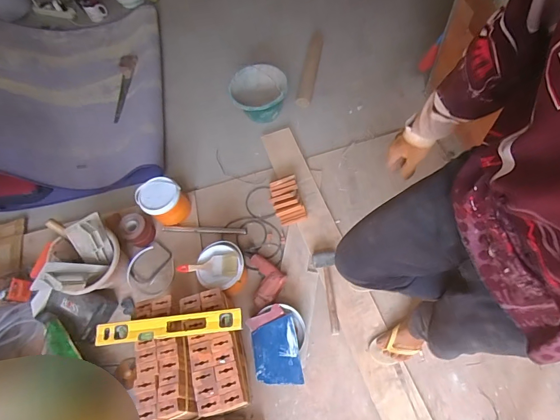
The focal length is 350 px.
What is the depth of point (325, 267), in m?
1.268
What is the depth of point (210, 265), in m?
1.205
